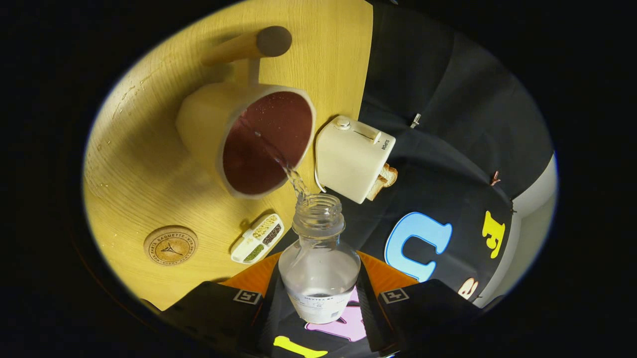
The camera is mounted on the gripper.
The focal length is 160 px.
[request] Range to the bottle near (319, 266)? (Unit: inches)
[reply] 3.8
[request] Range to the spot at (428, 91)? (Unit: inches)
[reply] 24.0
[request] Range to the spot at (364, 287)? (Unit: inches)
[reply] 3.3
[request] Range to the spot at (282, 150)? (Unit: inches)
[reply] 4.7
